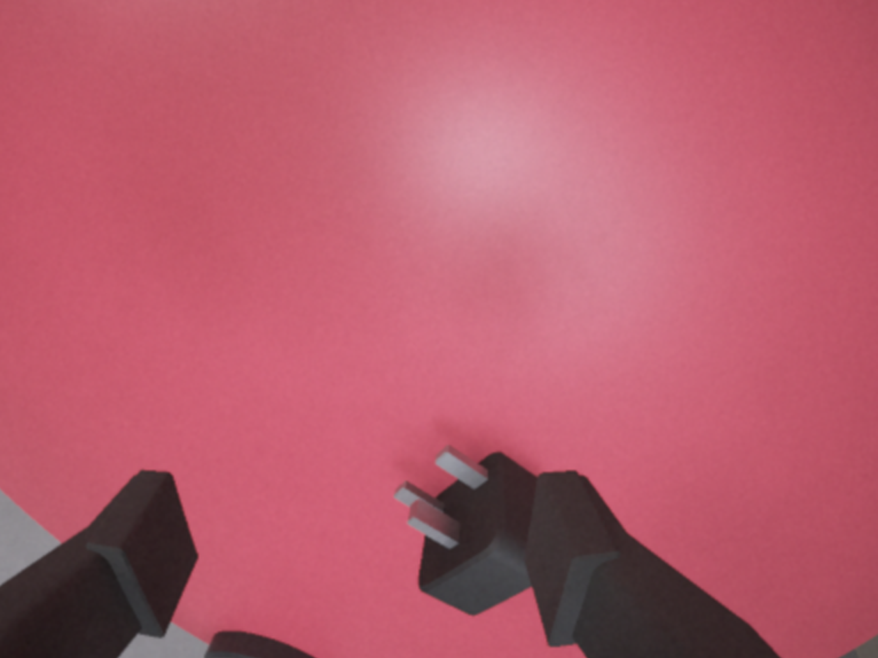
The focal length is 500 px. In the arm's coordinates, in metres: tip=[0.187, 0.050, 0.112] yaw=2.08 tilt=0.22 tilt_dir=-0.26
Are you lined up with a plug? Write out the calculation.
Plug: at (476, 532)
Spot straight below the gripper: (406, 343)
Offset right in the image ≈ 0.025 m
Offset up in the image ≈ -0.043 m
Image right, in the arm's axes = (cos(yaw), sin(yaw)) = (cos(2.08), sin(2.08)) = (-0.487, 0.873)
Image up, in the arm's axes = (-sin(yaw), cos(yaw)) = (-0.873, -0.487)
Move = offset right · image right + offset up · image up = 0.025 · (-0.487, 0.873) + (-0.043) · (-0.873, -0.487) = (0.025, 0.043) m
New position = tip + move = (0.187, 0.050) + (0.025, 0.043) = (0.212, 0.093) m
Length of the move = √(0.025² + 0.043²) = 0.050 m
Lined up (within 0.02 m)? 0.050 ≥ 0.02, so no
